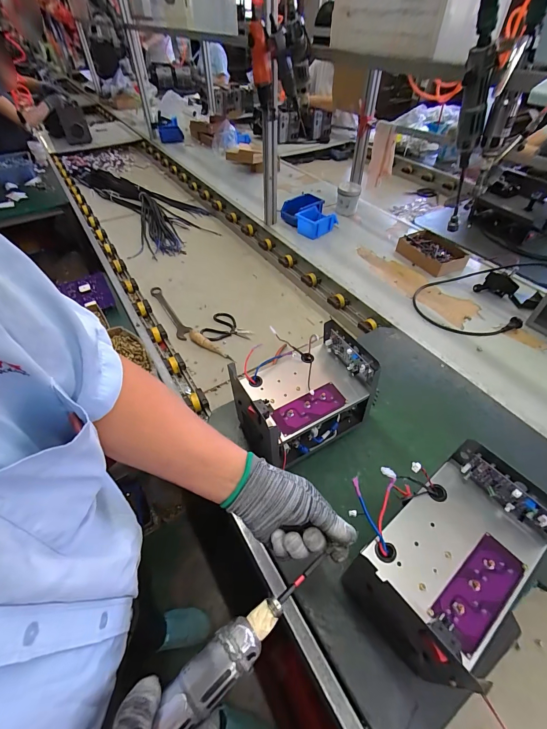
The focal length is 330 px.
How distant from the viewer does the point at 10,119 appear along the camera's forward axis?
6.142 feet

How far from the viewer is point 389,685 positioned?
1.454 feet

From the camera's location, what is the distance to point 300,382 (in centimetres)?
61.3

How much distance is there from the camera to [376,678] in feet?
1.46

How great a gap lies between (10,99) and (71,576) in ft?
8.73

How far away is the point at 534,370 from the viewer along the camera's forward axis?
0.83 metres

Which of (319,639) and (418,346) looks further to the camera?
(418,346)

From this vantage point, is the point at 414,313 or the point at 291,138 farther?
the point at 291,138

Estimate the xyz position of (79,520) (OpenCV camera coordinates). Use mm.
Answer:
(-156, 126, 262)

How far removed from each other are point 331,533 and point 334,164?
234.2 centimetres

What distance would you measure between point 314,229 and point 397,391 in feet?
2.62

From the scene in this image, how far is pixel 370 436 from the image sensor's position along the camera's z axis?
0.67 m

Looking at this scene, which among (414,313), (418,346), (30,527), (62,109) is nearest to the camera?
(30,527)

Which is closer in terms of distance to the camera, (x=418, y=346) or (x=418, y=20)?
(x=418, y=20)

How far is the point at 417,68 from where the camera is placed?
25.36 inches

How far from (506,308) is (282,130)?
2134 millimetres

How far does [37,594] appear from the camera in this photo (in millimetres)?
204

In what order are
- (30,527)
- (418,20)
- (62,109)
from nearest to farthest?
(30,527) < (418,20) < (62,109)

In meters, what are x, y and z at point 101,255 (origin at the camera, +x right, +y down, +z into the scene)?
(-0.660, -0.419, 1.246)

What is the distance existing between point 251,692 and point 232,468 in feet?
3.36

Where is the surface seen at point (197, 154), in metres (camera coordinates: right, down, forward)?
(-0.481, -1.321, 2.049)

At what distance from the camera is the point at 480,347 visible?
2.870 feet

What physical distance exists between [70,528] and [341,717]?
1.427 feet
